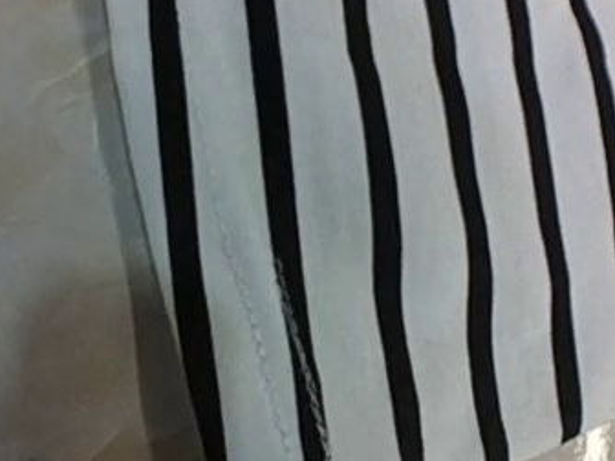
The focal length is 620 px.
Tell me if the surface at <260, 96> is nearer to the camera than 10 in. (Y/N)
Y

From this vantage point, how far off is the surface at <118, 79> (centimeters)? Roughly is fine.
10 cm

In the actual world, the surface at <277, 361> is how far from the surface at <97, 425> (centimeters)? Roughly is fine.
3 cm

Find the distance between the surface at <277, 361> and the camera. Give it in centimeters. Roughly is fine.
11 cm

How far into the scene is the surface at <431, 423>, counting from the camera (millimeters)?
115 mm

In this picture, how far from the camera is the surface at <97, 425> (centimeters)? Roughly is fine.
10 cm

